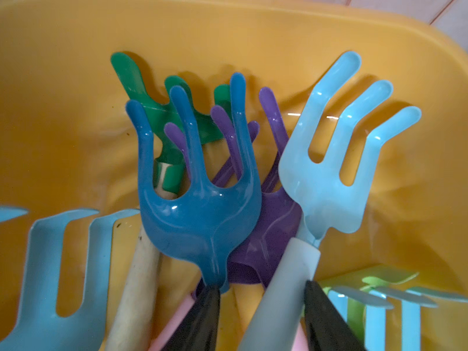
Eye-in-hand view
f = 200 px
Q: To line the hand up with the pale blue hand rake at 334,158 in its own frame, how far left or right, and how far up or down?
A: Right by 0.046 m, up by 0.043 m
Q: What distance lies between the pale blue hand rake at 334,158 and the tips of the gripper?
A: Roughly 0.083 m
